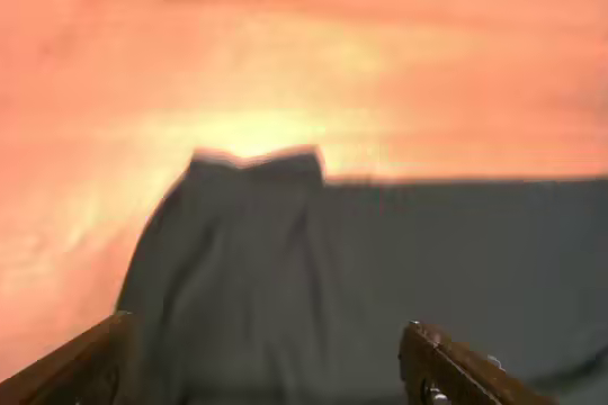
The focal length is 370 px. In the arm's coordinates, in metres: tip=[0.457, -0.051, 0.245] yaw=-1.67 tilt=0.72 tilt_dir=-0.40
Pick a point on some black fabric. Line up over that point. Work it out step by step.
Black fabric: pixel (289, 266)
Where the gripper would land: (201, 299)
Gap right in the picture ≈ 0.084 m
Gap up in the picture ≈ 0.032 m
Picture right, in the arm's axes = (cos(yaw), sin(yaw)) = (cos(-1.67), sin(-1.67)) = (-0.099, -0.995)
Picture up, in the arm's axes = (-sin(yaw), cos(yaw)) = (0.995, -0.099)
Move = gap right × picture right + gap up × picture up = 0.084 × (-0.099, -0.995) + 0.032 × (0.995, -0.099) = (0.024, -0.087) m
New position = tip + move = (0.457, -0.051) + (0.024, -0.087) = (0.481, -0.138) m
Distance to move = √(0.024² + (-0.087)²) = 0.090 m
Lined up before the move (within 0.02 m)? 0.090 ≥ 0.02, so no
